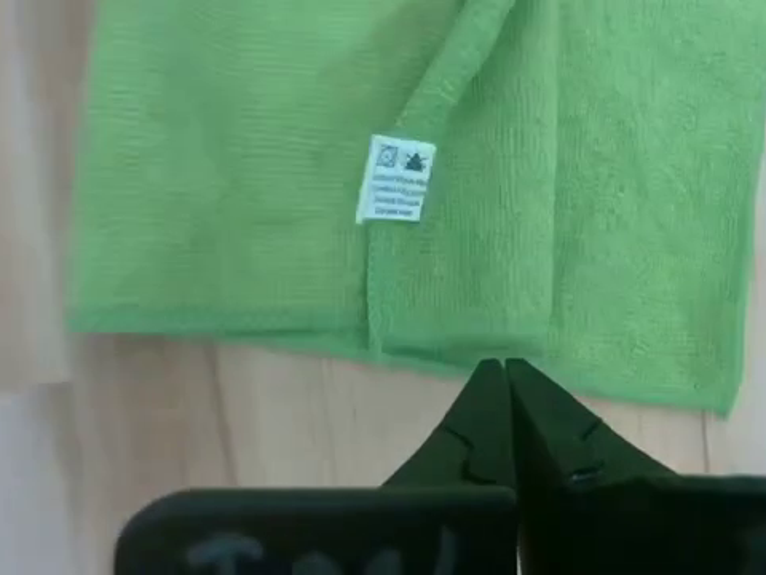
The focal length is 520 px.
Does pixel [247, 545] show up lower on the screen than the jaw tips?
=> Yes.
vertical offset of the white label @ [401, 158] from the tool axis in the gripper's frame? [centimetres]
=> Up by 3.9cm.
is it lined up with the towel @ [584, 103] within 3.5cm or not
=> No.
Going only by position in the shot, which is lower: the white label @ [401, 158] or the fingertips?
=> The fingertips.
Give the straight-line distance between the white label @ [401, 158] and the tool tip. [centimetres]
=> Approximately 6.6cm.
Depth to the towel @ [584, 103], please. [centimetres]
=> Approximately 15.6cm.
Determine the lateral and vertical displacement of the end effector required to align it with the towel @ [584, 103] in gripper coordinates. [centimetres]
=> Right by 3.1cm, up by 5.4cm.
